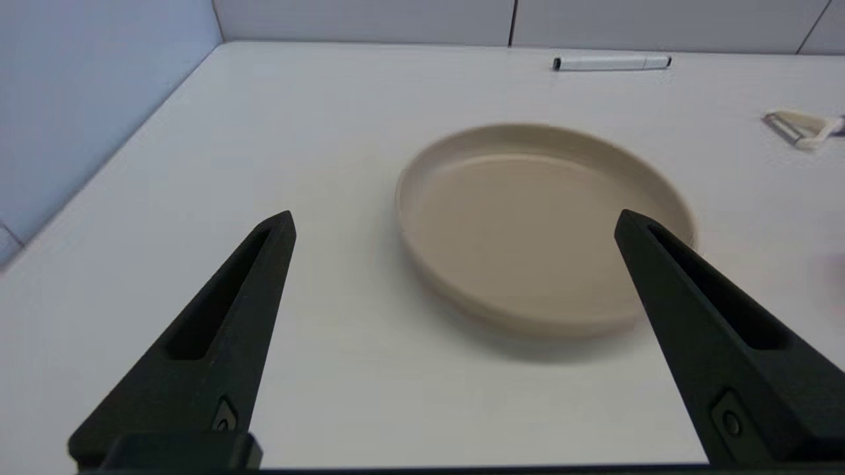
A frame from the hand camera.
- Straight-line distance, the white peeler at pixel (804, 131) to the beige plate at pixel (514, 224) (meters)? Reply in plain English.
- Looks like 0.349 m.
